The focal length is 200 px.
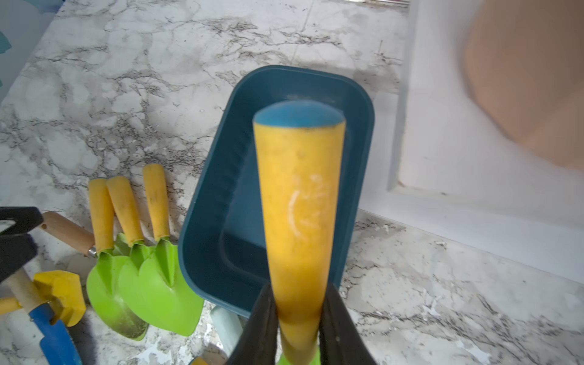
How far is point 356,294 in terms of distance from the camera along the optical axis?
9.21 inches

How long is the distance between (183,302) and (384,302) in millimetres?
231

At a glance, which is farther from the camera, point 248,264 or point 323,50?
point 323,50

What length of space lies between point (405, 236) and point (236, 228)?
0.679ft

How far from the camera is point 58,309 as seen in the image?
0.883 feet

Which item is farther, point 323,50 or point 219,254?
point 323,50

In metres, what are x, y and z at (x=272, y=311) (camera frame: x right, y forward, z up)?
(-0.008, 0.077, -0.046)

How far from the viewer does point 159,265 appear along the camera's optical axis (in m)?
0.24

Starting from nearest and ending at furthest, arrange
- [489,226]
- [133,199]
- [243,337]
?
[243,337]
[489,226]
[133,199]

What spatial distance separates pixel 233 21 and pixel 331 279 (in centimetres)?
39.9

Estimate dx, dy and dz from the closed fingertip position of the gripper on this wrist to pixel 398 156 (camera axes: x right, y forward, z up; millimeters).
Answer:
(54, 10, 62)

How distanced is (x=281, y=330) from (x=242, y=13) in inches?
16.88

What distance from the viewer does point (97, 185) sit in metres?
0.28

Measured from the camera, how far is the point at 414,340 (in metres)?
0.22

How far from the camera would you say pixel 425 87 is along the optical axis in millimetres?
109

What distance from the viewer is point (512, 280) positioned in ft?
0.72

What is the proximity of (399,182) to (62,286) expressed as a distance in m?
0.41

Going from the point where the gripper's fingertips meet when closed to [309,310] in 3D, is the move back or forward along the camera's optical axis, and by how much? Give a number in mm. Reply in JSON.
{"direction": "back", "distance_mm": 22}

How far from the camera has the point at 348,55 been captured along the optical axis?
305mm

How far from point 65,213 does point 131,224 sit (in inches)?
5.71

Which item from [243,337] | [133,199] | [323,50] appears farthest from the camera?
[323,50]

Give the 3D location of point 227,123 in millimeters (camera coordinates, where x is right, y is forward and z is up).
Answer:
(-75, 236, 63)

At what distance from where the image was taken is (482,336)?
8.33 inches

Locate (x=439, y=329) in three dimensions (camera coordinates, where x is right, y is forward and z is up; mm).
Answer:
(155, 217, -147)

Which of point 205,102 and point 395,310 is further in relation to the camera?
point 205,102

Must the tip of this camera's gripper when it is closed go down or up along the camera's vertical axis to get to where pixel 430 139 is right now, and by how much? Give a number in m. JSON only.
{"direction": "up", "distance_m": 0.070}

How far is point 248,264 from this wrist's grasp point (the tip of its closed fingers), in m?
0.17
